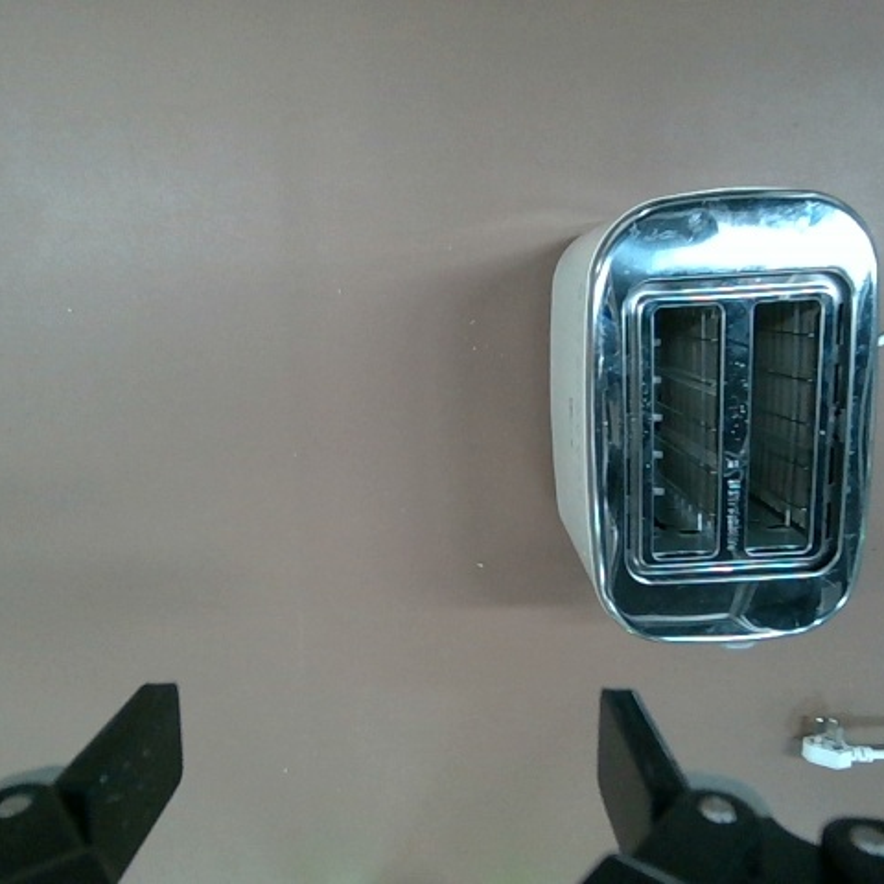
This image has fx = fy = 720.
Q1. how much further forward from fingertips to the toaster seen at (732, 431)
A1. 220 mm

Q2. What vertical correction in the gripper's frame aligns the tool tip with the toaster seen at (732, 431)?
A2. 41 mm up

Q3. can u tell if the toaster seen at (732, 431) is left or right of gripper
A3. right

